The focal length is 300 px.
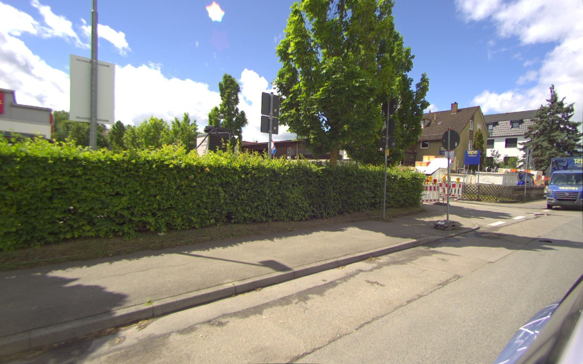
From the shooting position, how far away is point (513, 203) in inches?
722

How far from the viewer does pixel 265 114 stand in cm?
824

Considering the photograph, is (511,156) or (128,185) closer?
(128,185)

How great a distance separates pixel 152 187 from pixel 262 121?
353cm

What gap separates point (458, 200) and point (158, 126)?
126ft

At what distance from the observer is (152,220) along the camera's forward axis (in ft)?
19.0

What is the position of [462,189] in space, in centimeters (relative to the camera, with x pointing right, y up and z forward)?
(1397, -87, 2408)

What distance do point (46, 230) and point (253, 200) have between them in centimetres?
396

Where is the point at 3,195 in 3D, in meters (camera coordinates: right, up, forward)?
(-4.23, -0.25, 4.49)

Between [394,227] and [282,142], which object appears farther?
[282,142]

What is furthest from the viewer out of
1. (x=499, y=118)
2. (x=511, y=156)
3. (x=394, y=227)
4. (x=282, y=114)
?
(x=499, y=118)

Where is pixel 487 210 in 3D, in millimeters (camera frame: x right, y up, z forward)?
(9316, -1454, 14066)

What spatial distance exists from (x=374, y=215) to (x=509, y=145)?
1929 inches

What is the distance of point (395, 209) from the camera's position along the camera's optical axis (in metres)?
11.4

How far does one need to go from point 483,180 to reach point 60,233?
25.4m

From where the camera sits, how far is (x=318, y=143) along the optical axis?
30.9 feet

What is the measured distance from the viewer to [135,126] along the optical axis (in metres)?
48.3

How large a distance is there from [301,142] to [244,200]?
11.4 feet

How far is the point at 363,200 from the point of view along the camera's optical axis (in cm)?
1026

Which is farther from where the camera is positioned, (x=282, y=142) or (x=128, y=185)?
(x=282, y=142)

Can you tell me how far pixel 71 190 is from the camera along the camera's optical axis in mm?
4970

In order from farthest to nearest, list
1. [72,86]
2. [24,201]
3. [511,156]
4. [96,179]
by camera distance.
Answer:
[511,156] > [72,86] > [96,179] > [24,201]

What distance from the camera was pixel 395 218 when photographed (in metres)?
10.3
